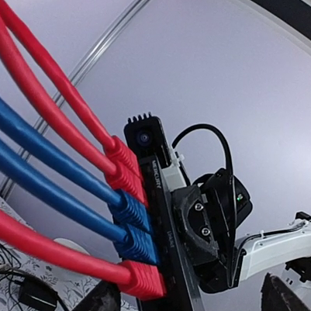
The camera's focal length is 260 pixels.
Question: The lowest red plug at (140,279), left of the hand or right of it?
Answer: Left

